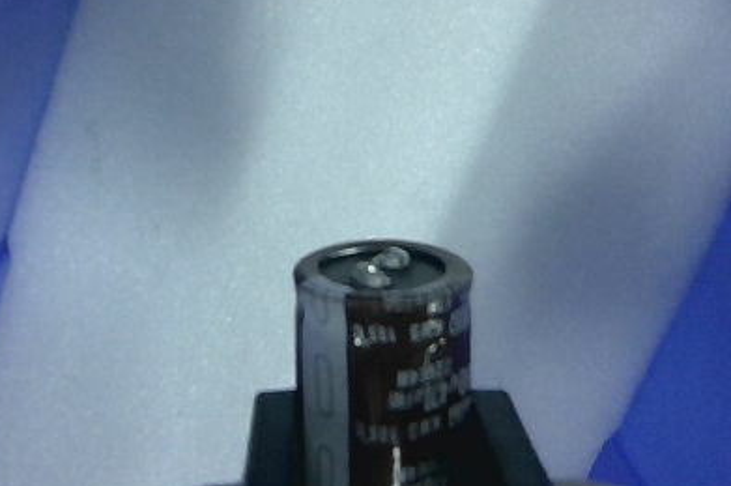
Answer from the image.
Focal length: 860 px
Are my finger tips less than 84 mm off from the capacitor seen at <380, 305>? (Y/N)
Y.
